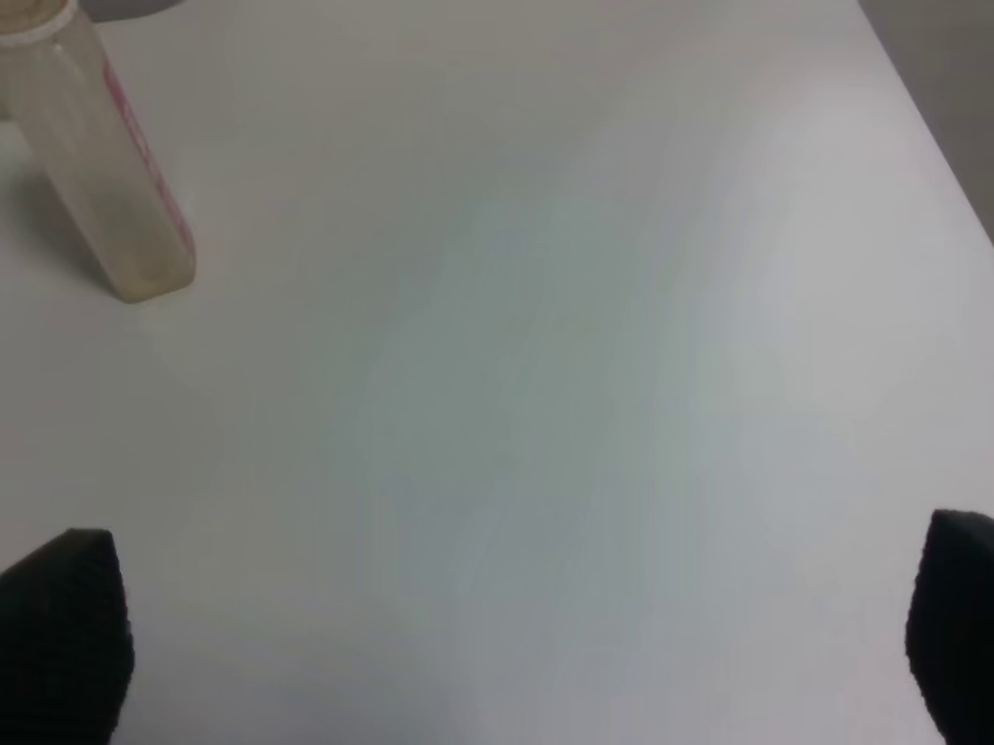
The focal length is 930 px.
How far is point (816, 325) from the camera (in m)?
0.418
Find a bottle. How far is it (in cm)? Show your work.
Position in the image: (64, 93)
Endpoints: (42, 167), (136, 122)
Span in the image = √((136 - 42)² + (167 - 122)²) = 104 px
Actual span ≈ 4.0 cm
Depth = focal length × actual span / span in the image = 930 × 4.0 / 104 = 35.8 cm
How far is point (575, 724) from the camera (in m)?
0.316
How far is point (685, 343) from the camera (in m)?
0.414
